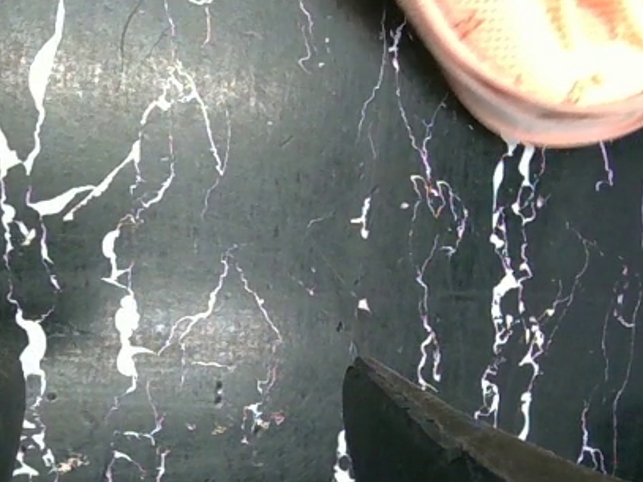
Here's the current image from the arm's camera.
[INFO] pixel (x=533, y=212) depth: 32.2 centimetres
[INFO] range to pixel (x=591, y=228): 34.1 centimetres
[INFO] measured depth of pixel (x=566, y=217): 33.3 centimetres
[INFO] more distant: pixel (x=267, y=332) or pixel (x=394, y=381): Pixel (x=267, y=332)
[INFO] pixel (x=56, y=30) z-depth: 21.0 centimetres
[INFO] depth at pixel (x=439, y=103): 29.0 centimetres
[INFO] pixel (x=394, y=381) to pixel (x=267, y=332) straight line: 13.9 centimetres
